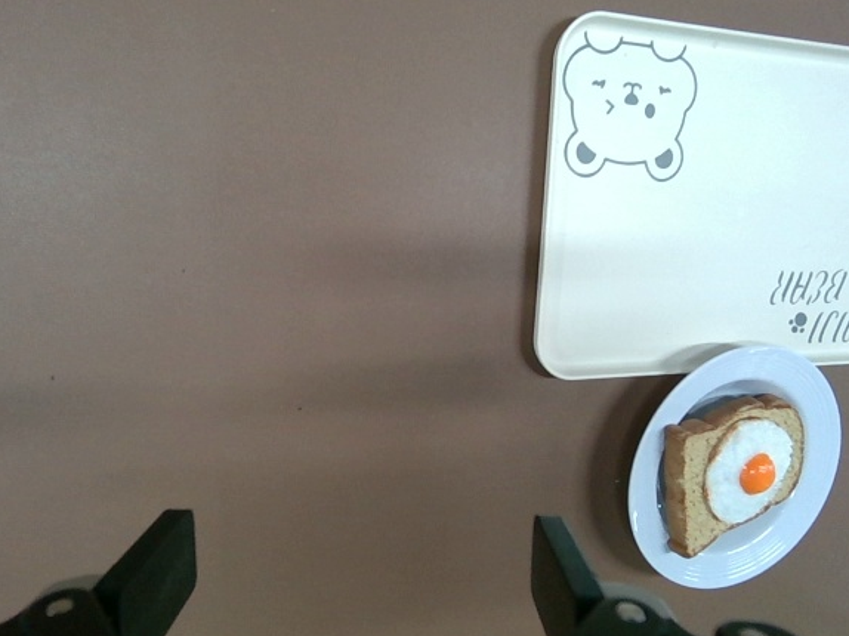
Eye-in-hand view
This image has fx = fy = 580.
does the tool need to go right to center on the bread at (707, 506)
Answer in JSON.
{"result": true}
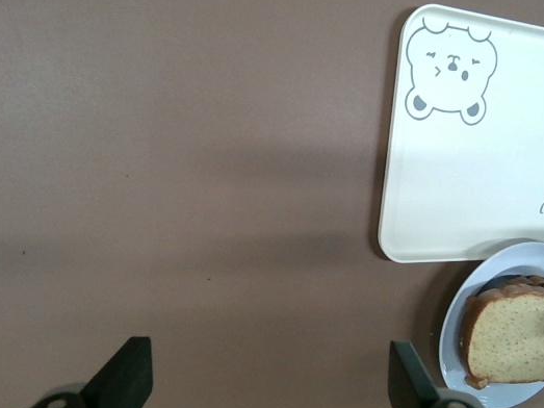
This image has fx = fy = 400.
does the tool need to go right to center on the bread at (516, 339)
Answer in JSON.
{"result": true}
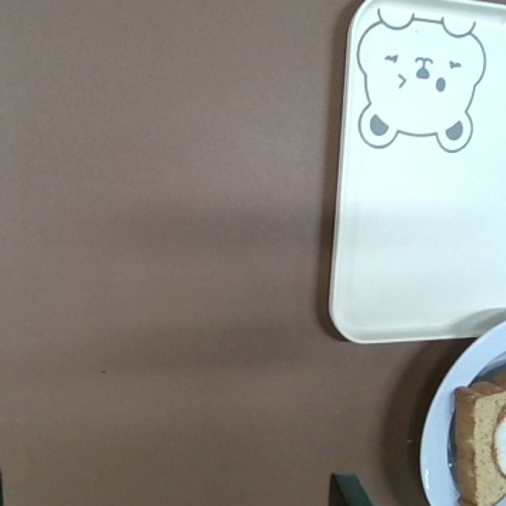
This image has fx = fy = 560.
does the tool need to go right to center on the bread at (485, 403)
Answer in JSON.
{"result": true}
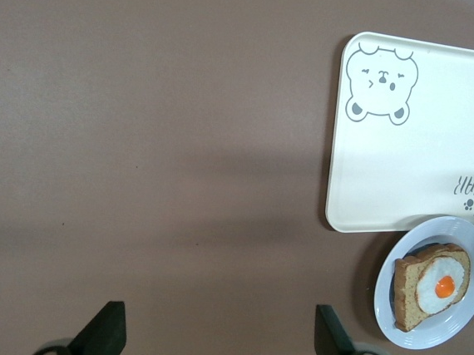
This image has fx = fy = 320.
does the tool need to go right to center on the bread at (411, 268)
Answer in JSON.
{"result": true}
